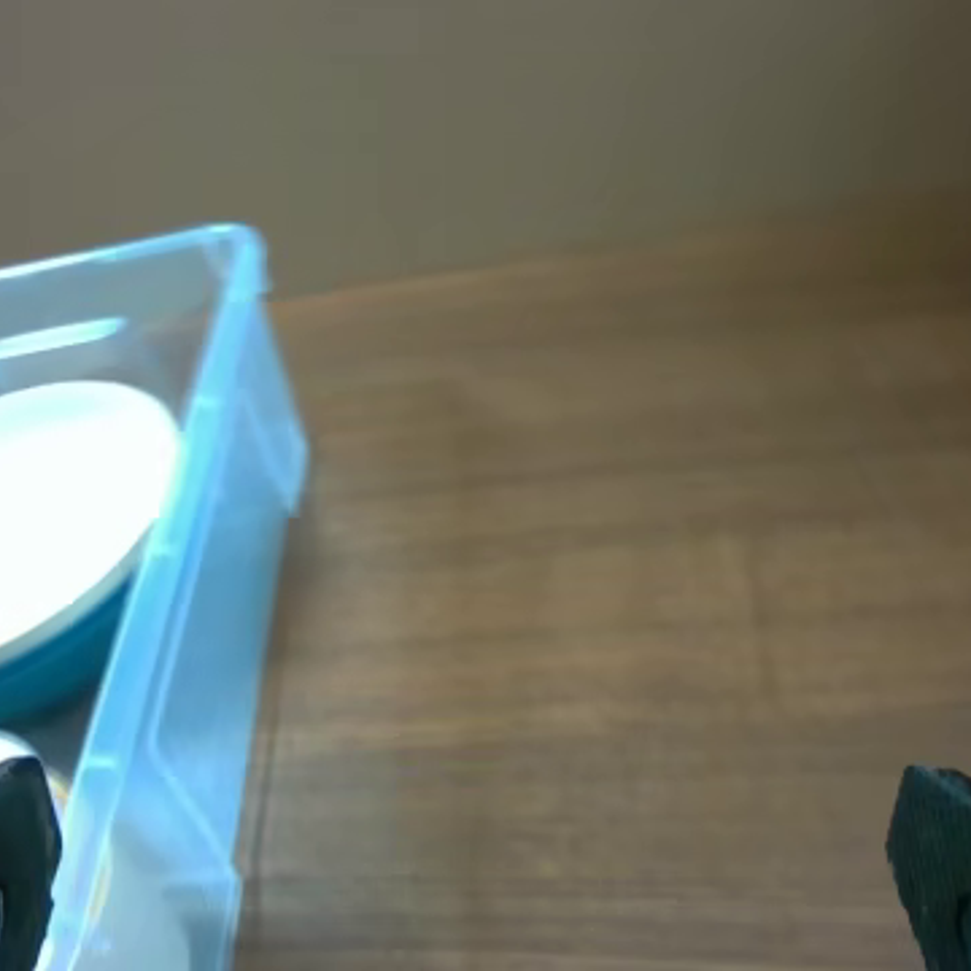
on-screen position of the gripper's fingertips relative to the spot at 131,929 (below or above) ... above
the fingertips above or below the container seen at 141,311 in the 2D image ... below
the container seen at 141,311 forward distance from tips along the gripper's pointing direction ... 39.6 cm
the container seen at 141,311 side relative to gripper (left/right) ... left
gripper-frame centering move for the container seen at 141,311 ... 19.6 cm left, 4.1 cm down
